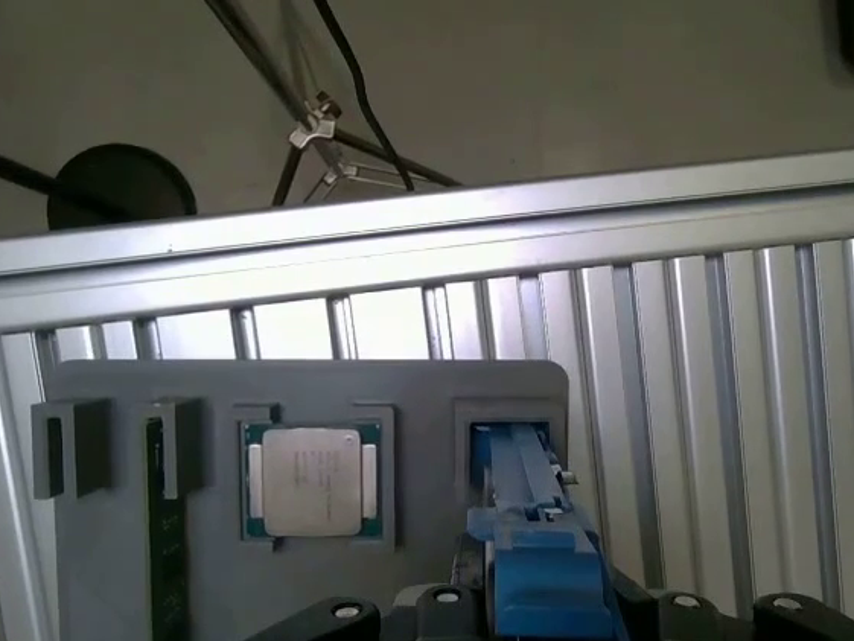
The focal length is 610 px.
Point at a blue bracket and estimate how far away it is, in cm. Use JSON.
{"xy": [559, 628], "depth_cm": 10.7}
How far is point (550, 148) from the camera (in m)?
1.07
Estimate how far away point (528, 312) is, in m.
0.26
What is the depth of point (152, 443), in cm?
22.1
